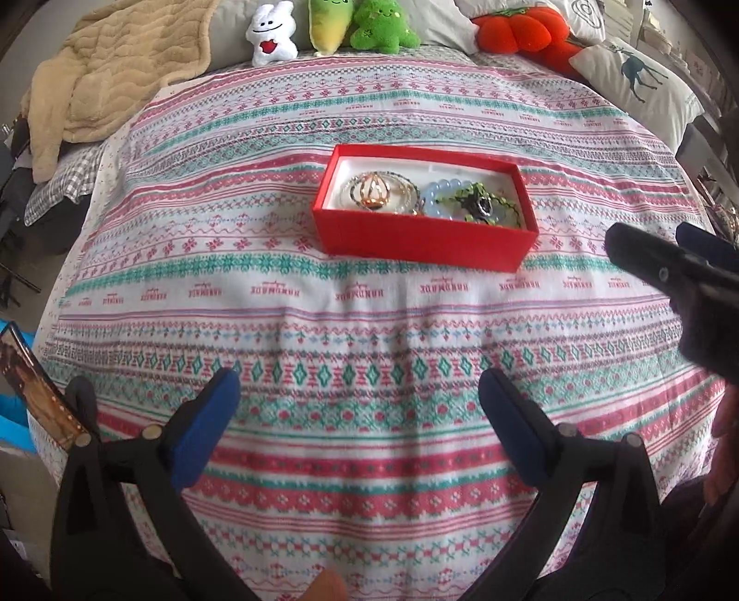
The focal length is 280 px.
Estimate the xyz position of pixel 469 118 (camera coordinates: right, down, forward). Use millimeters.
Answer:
(166, -257, 342)

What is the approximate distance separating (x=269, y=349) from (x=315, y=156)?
0.717 ft

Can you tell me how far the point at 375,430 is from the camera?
173 mm

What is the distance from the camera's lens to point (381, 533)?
12.9 centimetres

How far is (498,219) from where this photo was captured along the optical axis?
0.210 m

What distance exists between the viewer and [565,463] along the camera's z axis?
5.0 cm

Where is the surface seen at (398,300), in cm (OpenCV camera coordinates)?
(3.3, 0.7, 22.4)

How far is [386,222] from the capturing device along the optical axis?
204 mm

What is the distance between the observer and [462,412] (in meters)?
0.172

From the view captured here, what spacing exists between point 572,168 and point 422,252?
29.3cm

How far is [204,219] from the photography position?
25.4cm

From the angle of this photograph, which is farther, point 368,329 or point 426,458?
point 368,329

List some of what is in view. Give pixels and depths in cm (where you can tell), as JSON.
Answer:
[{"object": "red box", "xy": [418, 241], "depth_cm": 21.6}, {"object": "pale blue bead bracelet", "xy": [439, 197]}, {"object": "phone-like screen", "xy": [37, 393]}, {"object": "patterned bedspread", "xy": [324, 301], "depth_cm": 22.7}]

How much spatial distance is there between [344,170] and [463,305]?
161 mm

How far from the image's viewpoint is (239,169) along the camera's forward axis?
30.1cm

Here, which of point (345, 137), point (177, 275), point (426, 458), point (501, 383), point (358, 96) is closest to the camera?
point (501, 383)

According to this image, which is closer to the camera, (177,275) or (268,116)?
(177,275)

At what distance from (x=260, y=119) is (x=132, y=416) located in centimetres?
42.7
